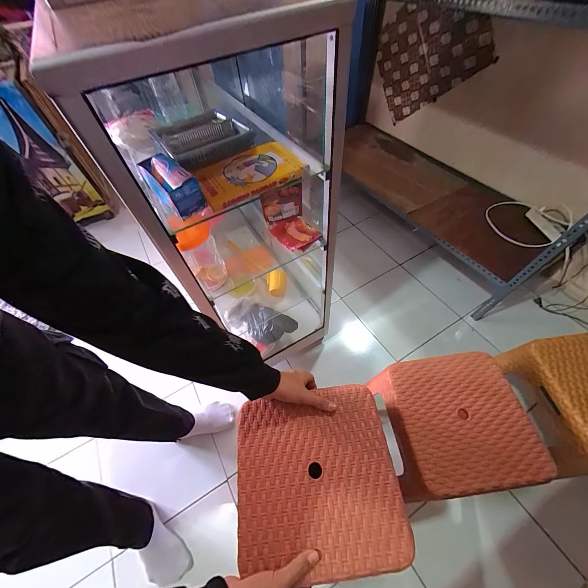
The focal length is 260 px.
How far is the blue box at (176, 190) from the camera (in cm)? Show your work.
Edges: (150, 157), (197, 213)
Physical size ≈ 13.4 cm
Apparent size = √((197 − 150)² + (213 − 157)²) = 73 px
Depth = focal length × physical size ÷ apparent size = 260 × 13.4 ÷ 73 = 47.7 cm
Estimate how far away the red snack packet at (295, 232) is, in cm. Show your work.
Edges: (278, 220), (307, 249)
Physical size ≈ 11.0 cm
Apparent size = √((307 − 278)² + (249 − 220)²) = 41 px
Depth = focal length × physical size ÷ apparent size = 260 × 11.0 ÷ 41 = 69.8 cm
